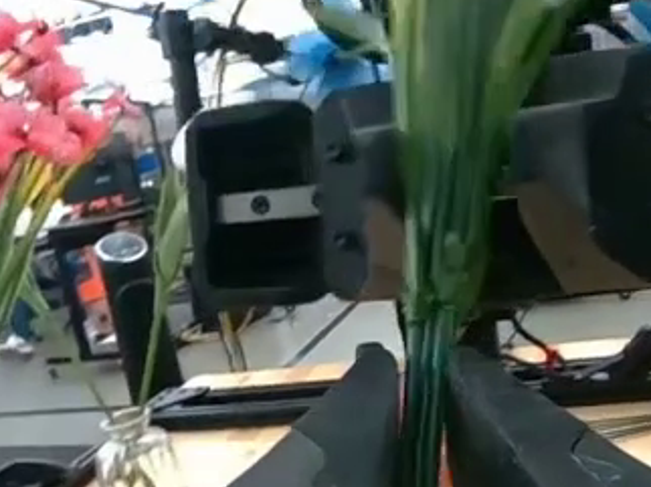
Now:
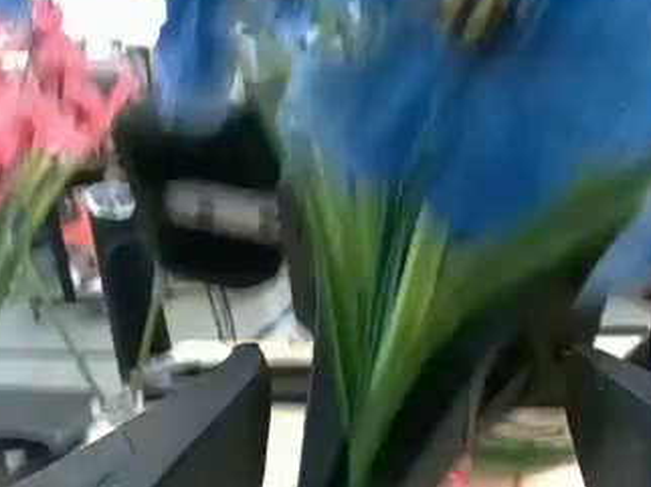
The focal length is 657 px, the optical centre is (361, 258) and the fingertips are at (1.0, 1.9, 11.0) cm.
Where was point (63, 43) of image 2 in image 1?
[57, 65]
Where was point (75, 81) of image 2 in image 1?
[70, 100]
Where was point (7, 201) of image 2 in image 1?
[10, 200]
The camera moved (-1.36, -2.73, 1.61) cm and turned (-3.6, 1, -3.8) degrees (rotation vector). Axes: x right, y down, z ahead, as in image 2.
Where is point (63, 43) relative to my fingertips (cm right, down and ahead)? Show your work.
Same point in image 1: (57, 65)
Lens distortion: small
Corrected for the turn = (57, 65) rotated by (3.6, -1, 3.8) degrees = (51, -3)
Parallax in y = -3 − 43 = -46 px
Pixels from centre = -3 − 258 = -261 px
Depth = (focal length × move down − pixels from centre × move ahead) ÷ parallax = (657 × (-2.73) − (-261) × 1.61) ÷ (-46) = (-1793.61 − (-420.21)) ÷ (-46) = -1373.4 ÷ (-46) = 29.9 cm
Right of the camera ≈ -13.6 cm
Down from the camera ≈ -9.9 cm
Offset = (right, down, depth) − fingertips = (-13.6, -9.9, 29.9) − (1.0, 1.9, 11.0) = (-14.6, -11.8, 18.9) cm
Would closing now pinch that exact spot? no
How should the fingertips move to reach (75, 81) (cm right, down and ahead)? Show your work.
Same point in image 1: (70, 100)
Lens distortion: small
Corrected for the turn = (70, 100) rotated by (3.6, -1, 3.8) degrees = (64, 34)
Parallax in y = 34 − 81 = -47 px
Pixels from centre = 34 − 258 = -224 px
Depth = (focal length × move down − pixels from centre × move ahead) ÷ parallax = (657 × (-2.73) − (-224) × 1.61) ÷ (-47) = (-1793.61 − (-360.64)) ÷ (-47) = -1432.97 ÷ (-47) = 30.5 cm
Right of the camera = (x − centre x) × depth ÷ focal length = (75 − 361) × 30.5 ÷ 657 = -13.3 cm
Down from the camera = (y − centre y) × depth ÷ focal length = (81 − 258) × 30.5 ÷ 657 = -8.2 cm
Offset = (right, down, depth) − fingertips = (-13.3, -8.2, 30.5) − (1.0, 1.9, 11.0) = (-14.3, -10.1, 19.5) cm
Would closing now pinch that exact spot? no
